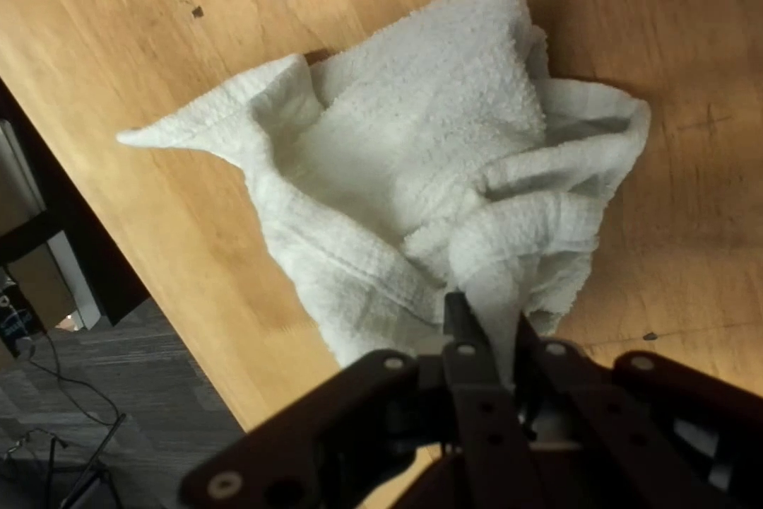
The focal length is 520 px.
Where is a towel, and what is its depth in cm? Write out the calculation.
Position in the image: (421, 120)
Opposite edges: (292, 282), (544, 34)
Apparent size = √((544 − 292)² + (282 − 34)²) = 354 px
Real size ≈ 13.2 cm
Depth = focal length × real size ÷ apparent size = 520 × 13.2 ÷ 354 = 19.4 cm
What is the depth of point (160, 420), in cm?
220.0
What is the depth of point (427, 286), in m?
0.18
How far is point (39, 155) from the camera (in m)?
0.96
